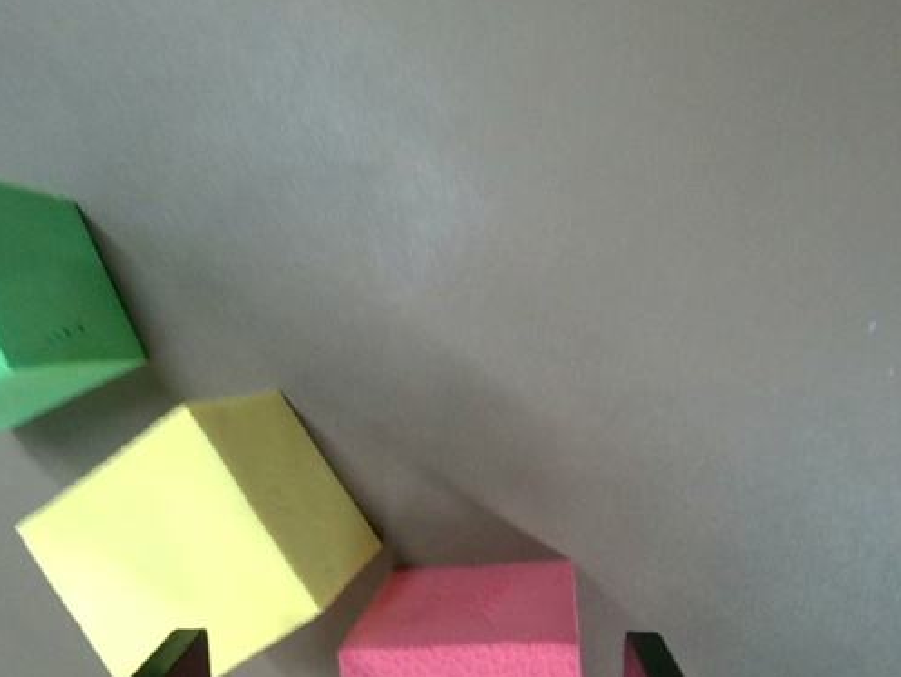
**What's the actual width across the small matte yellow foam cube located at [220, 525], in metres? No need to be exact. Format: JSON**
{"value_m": 0.08}

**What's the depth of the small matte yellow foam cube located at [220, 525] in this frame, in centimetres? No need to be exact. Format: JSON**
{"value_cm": 17}

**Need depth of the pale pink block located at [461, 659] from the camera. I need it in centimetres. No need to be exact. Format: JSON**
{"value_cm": 17}

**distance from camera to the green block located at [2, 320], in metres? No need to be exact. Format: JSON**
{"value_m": 0.18}

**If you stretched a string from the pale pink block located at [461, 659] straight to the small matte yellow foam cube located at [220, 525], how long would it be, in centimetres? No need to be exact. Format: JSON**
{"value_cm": 7}

